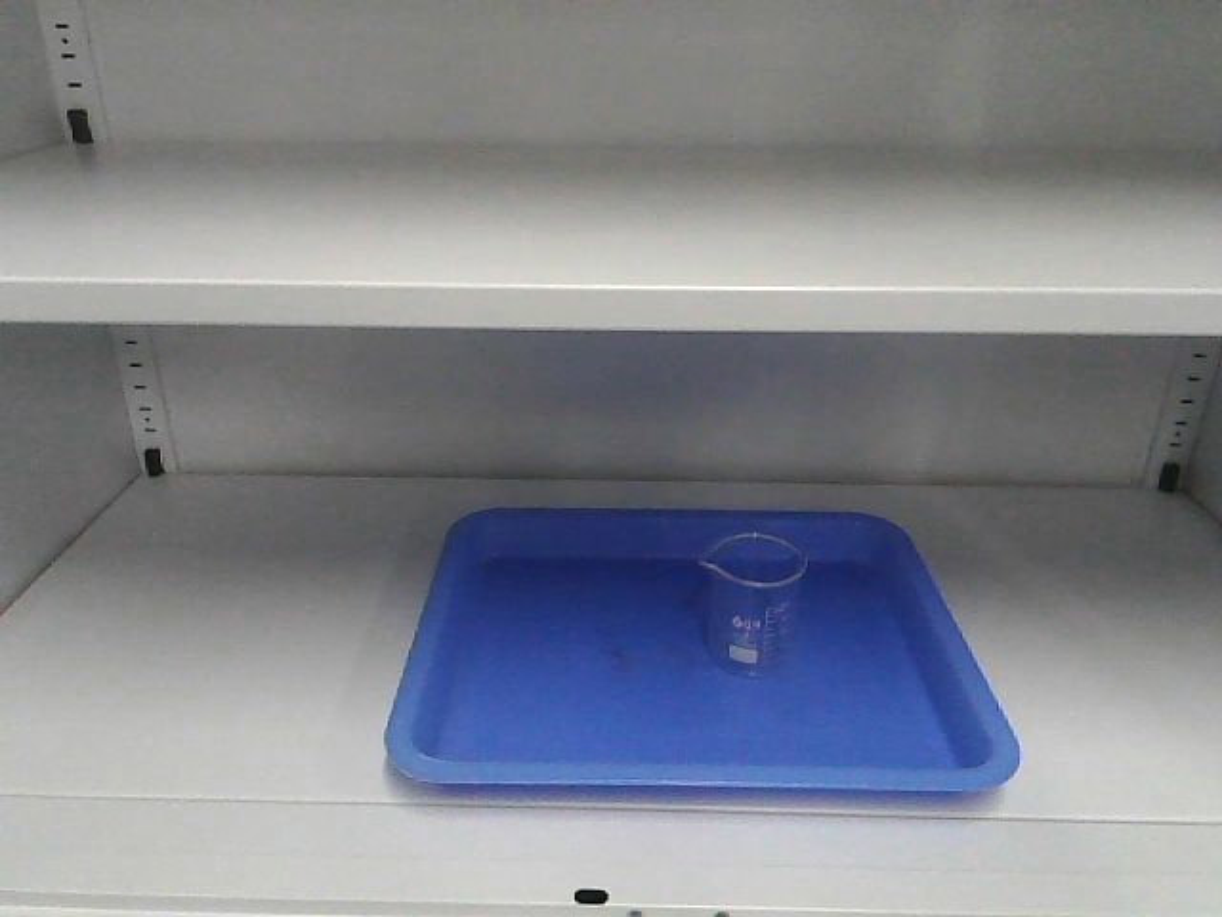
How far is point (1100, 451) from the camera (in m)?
0.801
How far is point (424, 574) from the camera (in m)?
0.682
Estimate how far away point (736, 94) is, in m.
0.690
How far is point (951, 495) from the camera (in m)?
0.787
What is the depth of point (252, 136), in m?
0.708
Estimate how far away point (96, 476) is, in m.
0.744
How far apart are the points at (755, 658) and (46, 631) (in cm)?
46.1
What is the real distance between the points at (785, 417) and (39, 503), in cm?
57.2
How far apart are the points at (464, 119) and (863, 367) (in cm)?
37.1
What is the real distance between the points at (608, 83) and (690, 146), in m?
0.075
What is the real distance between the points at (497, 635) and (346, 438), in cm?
28.2
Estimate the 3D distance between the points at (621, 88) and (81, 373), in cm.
46.2
